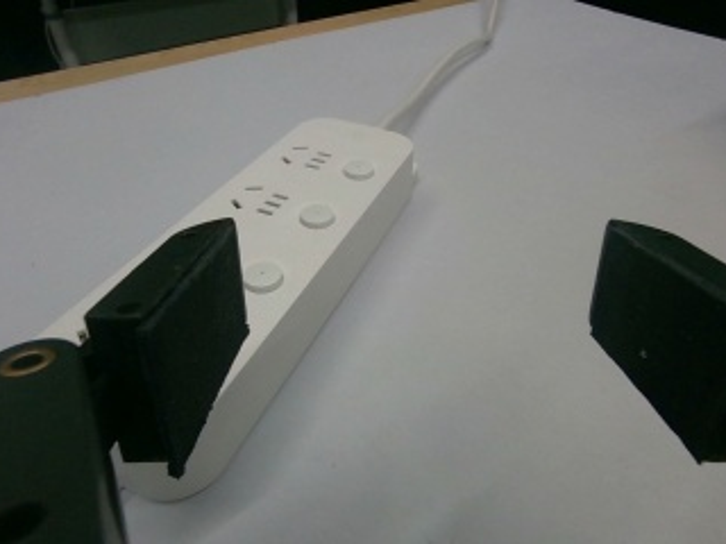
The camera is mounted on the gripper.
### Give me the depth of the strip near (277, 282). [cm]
18.1 centimetres.

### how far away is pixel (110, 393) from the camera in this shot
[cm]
7.3 centimetres.

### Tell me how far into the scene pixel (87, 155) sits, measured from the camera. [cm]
31.0 centimetres.

